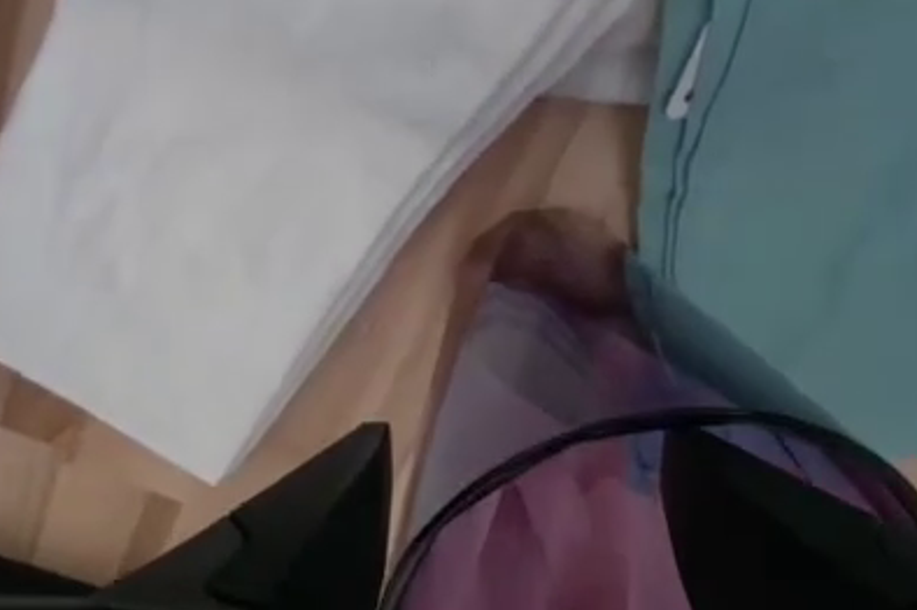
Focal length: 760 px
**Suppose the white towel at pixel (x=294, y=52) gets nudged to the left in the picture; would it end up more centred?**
no

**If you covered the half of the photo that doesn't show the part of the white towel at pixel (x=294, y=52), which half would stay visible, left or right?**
left

